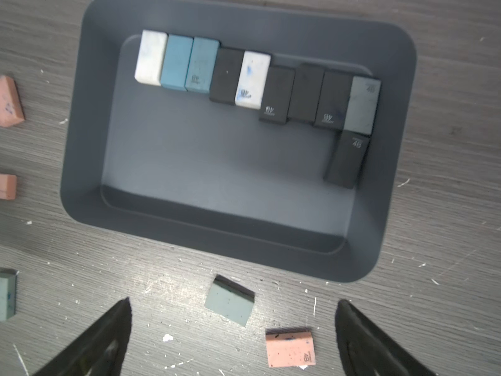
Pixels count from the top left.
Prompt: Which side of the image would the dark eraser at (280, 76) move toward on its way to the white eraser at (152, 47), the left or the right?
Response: left

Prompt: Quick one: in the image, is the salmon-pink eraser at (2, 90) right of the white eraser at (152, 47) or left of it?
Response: left

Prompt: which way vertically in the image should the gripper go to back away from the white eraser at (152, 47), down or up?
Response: down

